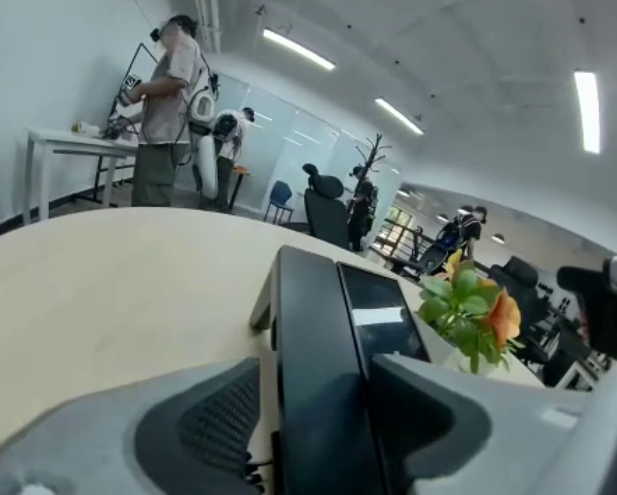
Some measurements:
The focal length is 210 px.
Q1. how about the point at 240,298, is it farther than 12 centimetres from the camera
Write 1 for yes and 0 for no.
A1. 1

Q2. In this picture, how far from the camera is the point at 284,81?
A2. 366 centimetres

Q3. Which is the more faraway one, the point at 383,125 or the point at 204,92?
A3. the point at 383,125

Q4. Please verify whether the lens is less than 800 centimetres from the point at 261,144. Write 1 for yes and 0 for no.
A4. 1

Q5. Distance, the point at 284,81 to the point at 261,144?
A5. 138 centimetres

